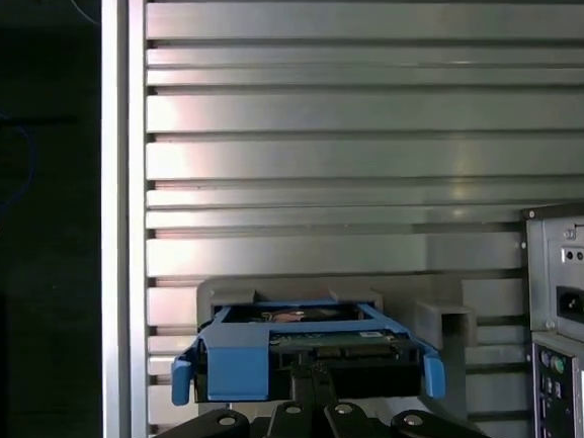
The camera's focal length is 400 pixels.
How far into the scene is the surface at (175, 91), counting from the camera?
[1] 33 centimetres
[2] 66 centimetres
1
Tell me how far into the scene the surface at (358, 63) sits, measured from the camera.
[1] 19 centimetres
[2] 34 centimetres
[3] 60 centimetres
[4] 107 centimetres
2
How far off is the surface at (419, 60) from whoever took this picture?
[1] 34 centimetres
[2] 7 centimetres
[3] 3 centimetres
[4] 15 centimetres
1
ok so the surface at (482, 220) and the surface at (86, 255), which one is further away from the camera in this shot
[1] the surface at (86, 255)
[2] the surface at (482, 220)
1
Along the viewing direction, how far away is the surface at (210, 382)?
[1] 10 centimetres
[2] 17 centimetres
2
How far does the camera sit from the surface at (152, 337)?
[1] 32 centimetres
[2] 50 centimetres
1
